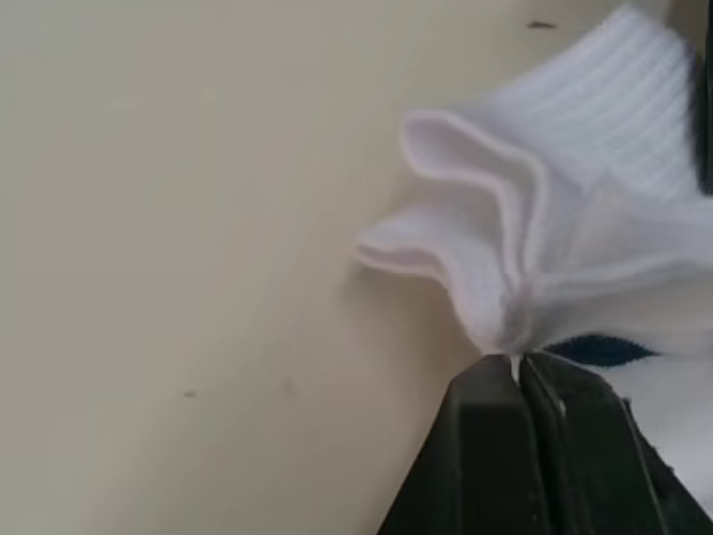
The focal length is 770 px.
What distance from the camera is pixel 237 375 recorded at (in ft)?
0.450

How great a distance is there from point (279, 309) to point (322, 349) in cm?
1.2

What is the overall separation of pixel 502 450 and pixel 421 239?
0.185 ft

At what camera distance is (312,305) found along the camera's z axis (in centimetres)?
14.4

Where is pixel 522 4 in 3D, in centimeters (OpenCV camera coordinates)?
(4.2, -6.6, 19.4)

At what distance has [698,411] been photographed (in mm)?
109

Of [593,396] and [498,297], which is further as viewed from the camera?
[498,297]

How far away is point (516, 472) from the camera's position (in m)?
0.066

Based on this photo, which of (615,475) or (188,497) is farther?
(188,497)

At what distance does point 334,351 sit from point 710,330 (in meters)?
0.063

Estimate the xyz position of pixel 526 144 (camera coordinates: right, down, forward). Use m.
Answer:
(0.028, -0.020, 0.125)

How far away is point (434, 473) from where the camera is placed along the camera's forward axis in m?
0.069

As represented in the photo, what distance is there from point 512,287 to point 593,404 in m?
0.039

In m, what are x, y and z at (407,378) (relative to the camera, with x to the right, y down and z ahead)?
(0.009, 0.019, 0.132)

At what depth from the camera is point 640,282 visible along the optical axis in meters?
0.108

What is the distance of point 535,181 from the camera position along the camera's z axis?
0.387ft

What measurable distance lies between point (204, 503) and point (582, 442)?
7.5cm

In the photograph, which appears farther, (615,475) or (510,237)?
(510,237)

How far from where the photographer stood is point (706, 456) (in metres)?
0.107

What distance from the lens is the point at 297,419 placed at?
13.1cm

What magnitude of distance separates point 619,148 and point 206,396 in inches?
3.26
